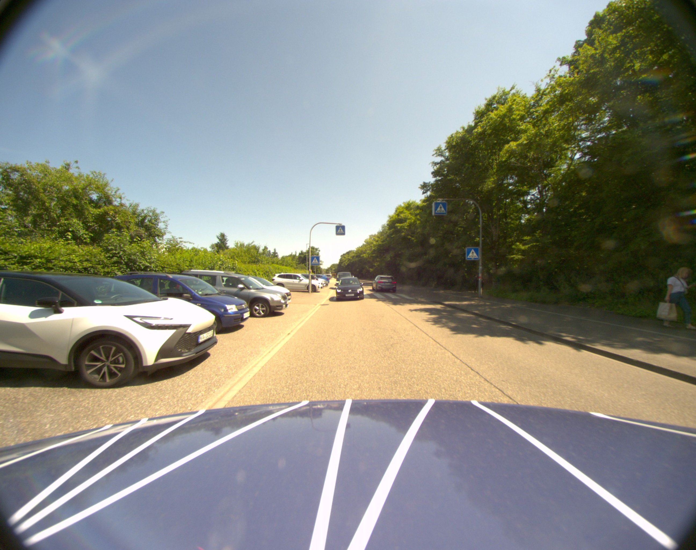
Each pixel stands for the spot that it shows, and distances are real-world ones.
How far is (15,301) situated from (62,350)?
52.0 inches

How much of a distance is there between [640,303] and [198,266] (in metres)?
19.7

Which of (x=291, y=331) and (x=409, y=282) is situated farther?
(x=409, y=282)

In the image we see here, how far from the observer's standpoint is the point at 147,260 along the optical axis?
1030 cm

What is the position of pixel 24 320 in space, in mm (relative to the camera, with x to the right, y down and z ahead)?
(-4210, 552, 3168)

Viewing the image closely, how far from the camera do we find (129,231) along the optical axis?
467 inches

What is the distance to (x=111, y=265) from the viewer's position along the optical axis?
28.9 feet

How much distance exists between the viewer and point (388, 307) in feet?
41.7

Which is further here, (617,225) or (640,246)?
(617,225)

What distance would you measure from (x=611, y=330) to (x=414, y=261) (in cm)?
2432

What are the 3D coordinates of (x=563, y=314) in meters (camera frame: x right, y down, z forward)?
(8.57, 1.45, 9.77)

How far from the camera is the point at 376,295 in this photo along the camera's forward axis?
68.2ft

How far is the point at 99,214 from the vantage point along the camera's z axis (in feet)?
36.7

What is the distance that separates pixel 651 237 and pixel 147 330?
1448 centimetres

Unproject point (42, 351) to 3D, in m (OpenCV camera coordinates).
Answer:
(-3.97, 0.95, 3.16)

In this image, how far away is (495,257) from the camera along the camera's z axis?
1760cm

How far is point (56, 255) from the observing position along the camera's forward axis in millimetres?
7444

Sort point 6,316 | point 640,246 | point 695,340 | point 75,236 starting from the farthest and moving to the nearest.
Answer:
1. point 75,236
2. point 640,246
3. point 695,340
4. point 6,316

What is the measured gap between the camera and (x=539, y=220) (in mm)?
13041

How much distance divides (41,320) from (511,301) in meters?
16.8

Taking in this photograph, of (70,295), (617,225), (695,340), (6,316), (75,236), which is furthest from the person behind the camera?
(75,236)

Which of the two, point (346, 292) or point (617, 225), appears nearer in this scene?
point (617, 225)

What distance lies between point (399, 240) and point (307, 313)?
1110 inches
